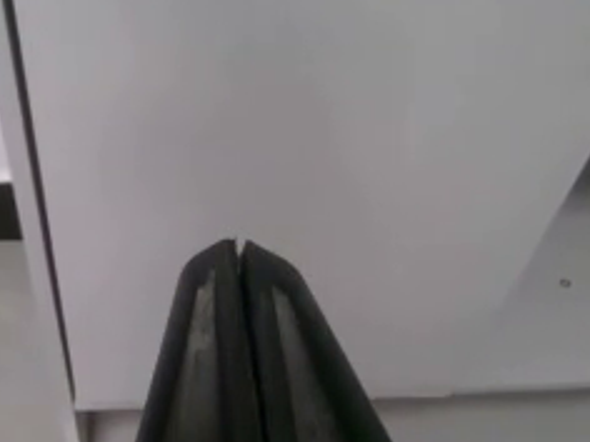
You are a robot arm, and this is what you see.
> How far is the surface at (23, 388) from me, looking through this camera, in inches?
Estimated at 22.1 inches.
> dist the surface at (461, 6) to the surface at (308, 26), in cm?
Just about 4.9 centimetres.
